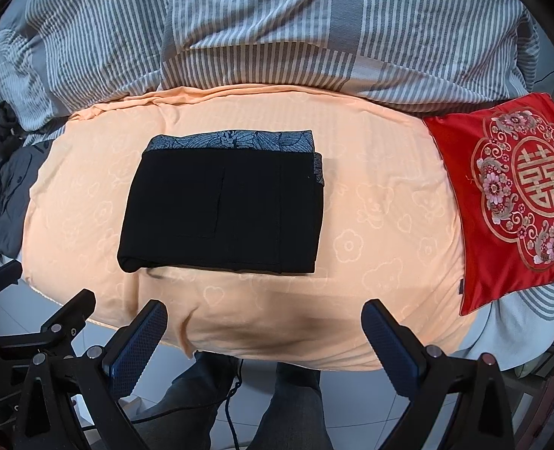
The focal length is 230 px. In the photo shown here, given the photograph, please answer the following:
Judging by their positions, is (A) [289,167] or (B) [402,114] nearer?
(A) [289,167]

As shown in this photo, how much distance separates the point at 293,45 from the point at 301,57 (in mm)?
27

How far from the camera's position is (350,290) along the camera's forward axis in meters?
0.315

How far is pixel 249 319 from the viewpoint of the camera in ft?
1.017

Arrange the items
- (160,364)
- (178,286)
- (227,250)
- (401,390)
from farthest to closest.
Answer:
(160,364) → (178,286) → (227,250) → (401,390)

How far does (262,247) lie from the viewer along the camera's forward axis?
0.861ft

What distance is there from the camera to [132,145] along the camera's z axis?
39.7 cm

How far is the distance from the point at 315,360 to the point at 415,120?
490mm

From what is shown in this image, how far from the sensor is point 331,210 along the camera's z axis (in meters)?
0.343

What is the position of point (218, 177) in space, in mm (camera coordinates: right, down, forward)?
(-72, -59, 279)

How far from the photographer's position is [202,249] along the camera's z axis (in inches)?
10.37

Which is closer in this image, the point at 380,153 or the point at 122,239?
the point at 122,239

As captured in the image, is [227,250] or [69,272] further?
[69,272]

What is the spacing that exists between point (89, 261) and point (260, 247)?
342 millimetres

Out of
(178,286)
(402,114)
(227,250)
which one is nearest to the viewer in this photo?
(227,250)

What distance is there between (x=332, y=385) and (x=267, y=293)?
0.733m

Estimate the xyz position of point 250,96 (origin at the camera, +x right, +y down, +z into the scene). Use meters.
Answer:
(-0.050, -0.257, 0.414)

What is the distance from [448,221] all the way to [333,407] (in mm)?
859

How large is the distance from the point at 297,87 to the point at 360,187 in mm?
236

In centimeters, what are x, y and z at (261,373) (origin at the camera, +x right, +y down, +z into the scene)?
(-4.8, 54.1, 72.3)

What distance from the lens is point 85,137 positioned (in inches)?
15.67

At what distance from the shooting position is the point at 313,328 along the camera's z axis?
0.306 metres

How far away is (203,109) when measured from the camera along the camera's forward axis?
1.377 ft
